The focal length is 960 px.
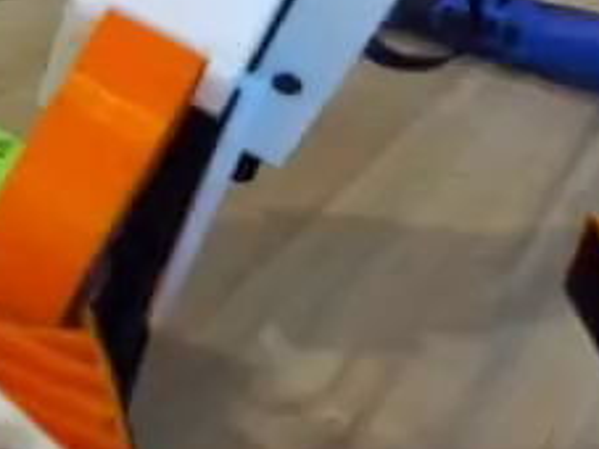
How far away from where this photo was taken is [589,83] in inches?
25.46

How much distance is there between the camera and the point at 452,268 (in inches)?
18.68

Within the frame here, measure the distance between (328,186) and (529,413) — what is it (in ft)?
0.510

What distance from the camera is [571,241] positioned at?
51.4 centimetres

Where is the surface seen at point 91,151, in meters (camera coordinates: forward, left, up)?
(0.144, 0.032, 0.011)

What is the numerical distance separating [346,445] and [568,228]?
0.677 feet

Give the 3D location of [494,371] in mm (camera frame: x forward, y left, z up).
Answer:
(426, -80, -61)

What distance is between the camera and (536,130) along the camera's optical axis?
60.1 cm

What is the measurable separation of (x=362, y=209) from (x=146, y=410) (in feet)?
0.590

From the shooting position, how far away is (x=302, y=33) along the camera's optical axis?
0.722ft

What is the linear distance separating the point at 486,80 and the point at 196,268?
28.6 centimetres

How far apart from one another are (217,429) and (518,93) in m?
0.354

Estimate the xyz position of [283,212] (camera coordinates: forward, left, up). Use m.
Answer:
(0.481, 0.009, 0.006)

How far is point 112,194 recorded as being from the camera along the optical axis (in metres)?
0.144

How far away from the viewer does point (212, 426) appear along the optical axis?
363 mm

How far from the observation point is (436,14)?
647 mm

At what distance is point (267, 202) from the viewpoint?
48.5 centimetres
